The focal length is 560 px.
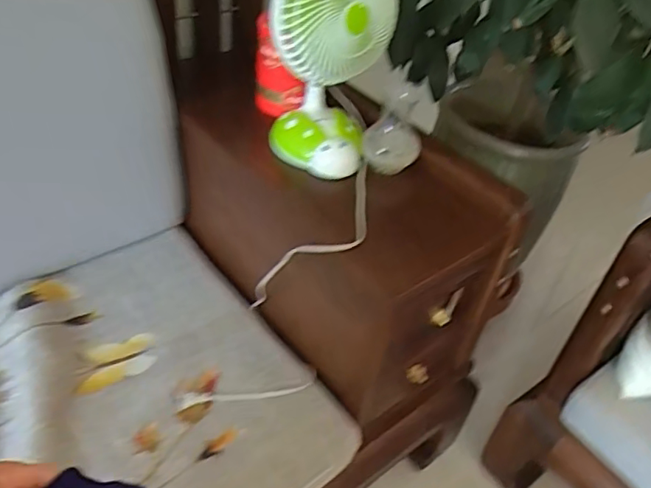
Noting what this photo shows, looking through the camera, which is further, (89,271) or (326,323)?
(89,271)

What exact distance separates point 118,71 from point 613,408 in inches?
42.19

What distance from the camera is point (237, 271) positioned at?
3.671 feet

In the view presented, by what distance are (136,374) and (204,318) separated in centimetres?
16.0

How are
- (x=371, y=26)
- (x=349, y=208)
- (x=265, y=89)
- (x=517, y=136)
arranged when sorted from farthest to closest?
(x=517, y=136), (x=265, y=89), (x=349, y=208), (x=371, y=26)

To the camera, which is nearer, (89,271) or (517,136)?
(89,271)

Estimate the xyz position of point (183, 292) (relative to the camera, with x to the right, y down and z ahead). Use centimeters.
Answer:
(-27.4, 9.2, 109.1)

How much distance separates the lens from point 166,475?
82.1 centimetres

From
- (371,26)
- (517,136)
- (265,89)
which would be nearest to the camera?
(371,26)

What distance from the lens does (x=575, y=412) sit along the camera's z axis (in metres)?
1.06

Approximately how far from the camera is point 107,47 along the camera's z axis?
918 millimetres

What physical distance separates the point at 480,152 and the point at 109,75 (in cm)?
72.5

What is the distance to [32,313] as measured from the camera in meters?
0.98

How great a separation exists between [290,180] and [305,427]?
419mm

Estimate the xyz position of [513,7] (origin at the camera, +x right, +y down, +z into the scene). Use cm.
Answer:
(36.5, -46.0, 107.2)

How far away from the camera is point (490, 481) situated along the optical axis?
1.34m

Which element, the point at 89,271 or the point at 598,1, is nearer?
the point at 598,1

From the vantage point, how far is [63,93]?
3.302ft

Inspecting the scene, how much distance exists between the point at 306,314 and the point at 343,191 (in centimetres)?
21.9

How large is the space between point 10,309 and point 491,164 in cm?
97.2

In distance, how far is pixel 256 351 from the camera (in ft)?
3.28

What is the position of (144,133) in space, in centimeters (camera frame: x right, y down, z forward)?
(-35.2, -21.6, 109.4)

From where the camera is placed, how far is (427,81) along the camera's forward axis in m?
1.33
